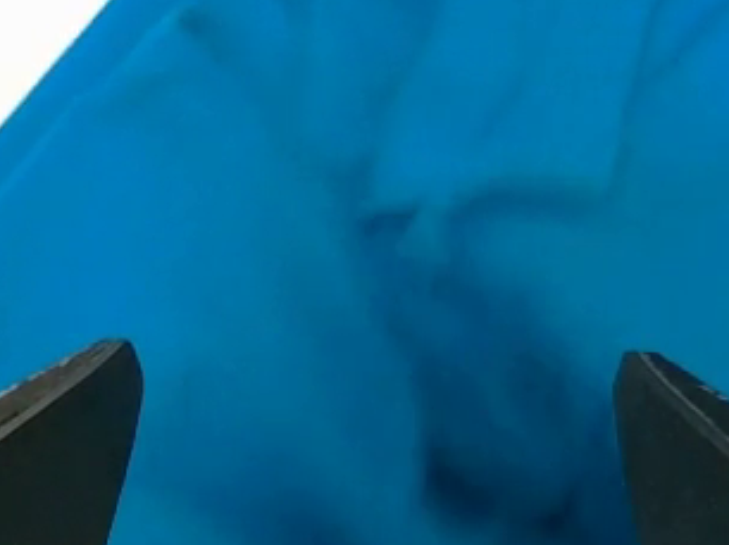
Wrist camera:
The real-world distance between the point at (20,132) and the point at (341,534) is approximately 5.7 inches.
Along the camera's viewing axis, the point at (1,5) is 10.7 inches out.
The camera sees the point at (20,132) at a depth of 10.6 inches.
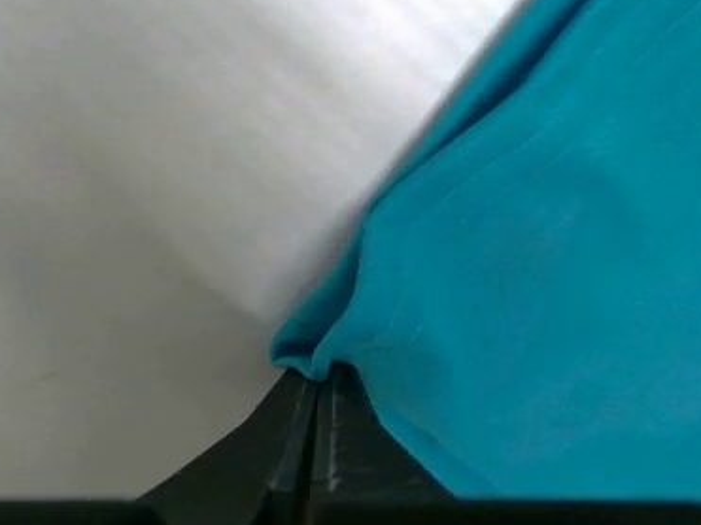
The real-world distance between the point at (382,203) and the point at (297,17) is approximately 1.3 inches.
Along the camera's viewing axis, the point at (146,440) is 5.8 inches out.
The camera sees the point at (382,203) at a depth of 5.2 inches.
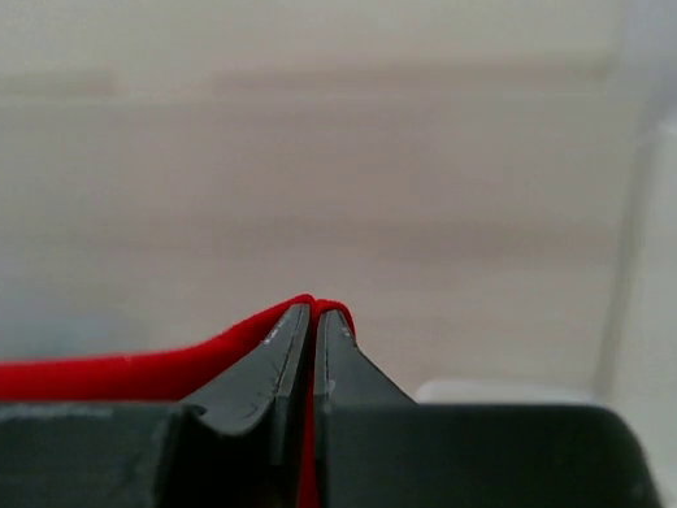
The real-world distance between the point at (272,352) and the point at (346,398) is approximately 1.1 inches.
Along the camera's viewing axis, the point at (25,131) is 29.1 inches out.
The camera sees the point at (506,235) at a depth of 27.6 inches.
